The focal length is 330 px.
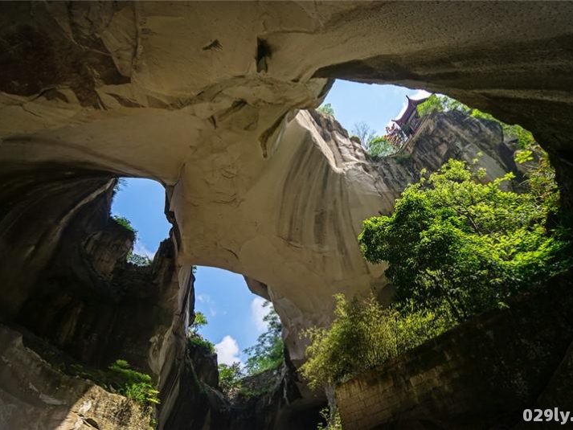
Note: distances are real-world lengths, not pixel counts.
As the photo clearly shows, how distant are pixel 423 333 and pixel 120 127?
779 cm

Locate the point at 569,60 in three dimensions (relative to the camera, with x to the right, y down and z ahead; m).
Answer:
(2.78, -1.51, 3.14)

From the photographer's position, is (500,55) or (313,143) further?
(313,143)

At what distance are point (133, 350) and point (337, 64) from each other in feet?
39.4

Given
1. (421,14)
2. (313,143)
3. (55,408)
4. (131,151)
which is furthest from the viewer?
(313,143)

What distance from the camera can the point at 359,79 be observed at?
481 cm

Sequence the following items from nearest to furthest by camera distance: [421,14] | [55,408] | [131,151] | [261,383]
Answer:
[421,14]
[55,408]
[131,151]
[261,383]

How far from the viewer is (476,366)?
16.8 ft

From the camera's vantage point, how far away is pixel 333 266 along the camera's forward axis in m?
11.7

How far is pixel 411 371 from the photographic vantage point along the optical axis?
561 centimetres

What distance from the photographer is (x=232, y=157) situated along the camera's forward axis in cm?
972

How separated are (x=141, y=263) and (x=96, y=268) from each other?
655 cm

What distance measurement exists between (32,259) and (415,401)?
12.7m

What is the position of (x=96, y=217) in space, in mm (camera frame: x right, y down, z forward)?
(-8905, 110, 15512)

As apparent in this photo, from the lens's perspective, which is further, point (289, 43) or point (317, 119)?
point (317, 119)

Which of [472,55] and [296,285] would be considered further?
[296,285]

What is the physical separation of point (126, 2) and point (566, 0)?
4159 mm

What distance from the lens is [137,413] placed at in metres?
8.00

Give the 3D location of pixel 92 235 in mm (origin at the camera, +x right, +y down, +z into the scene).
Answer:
(-9205, 987, 15706)

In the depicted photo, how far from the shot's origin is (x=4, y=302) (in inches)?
409

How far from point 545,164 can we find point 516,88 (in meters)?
4.87

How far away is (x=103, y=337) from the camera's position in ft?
39.8

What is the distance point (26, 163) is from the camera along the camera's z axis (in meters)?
9.02
